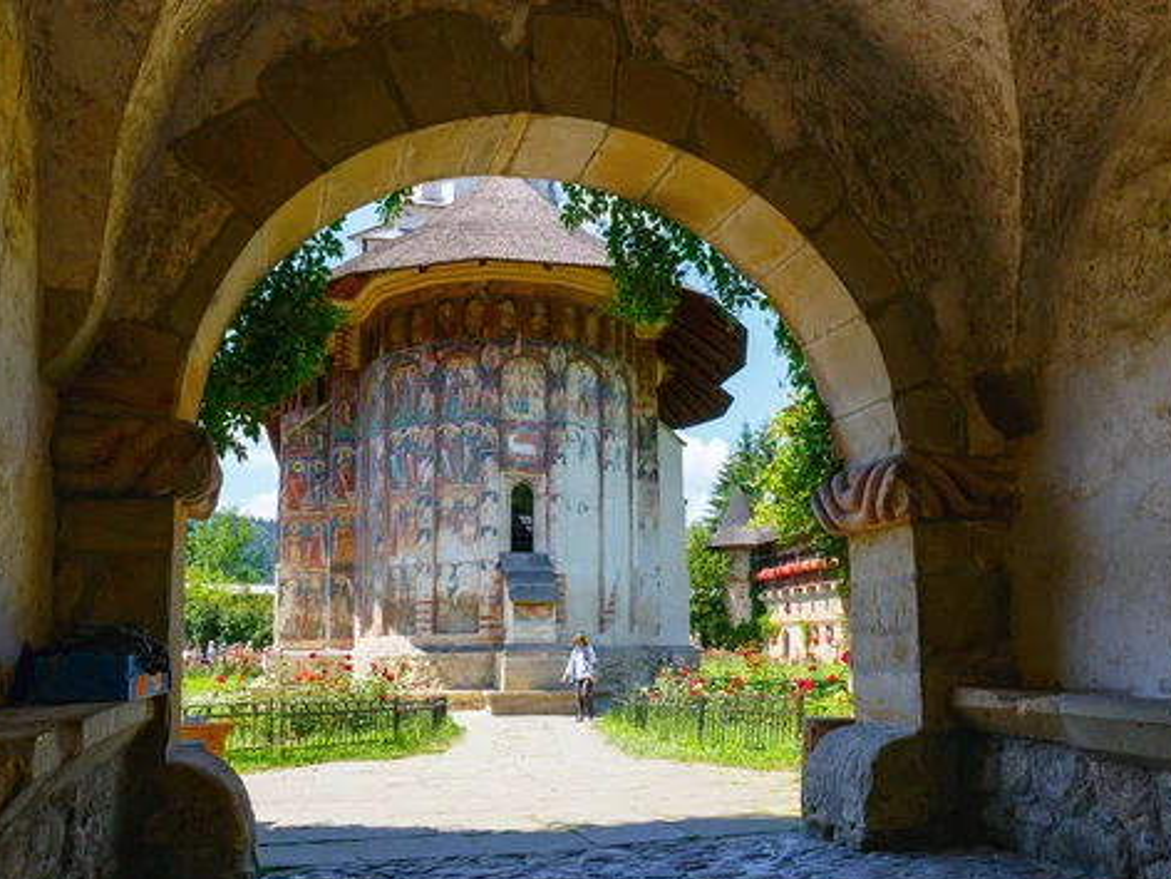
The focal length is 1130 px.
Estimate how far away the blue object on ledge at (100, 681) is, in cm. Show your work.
Endpoints: (32, 678), (170, 678)
True size ≈ 40.0 cm
Apparent size = 170 - 32 = 138 px
Distance = focal length · true size / apparent size = 1130 · 40.0 / 138 = 327.5 cm
